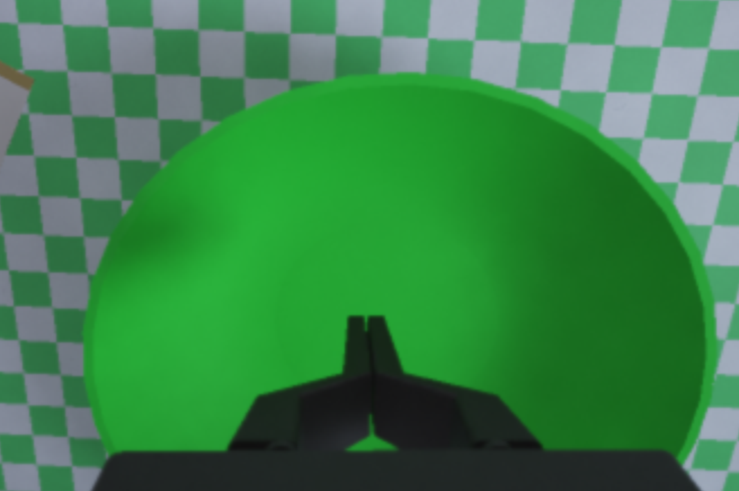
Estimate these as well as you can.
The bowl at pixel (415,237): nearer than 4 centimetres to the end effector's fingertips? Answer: no
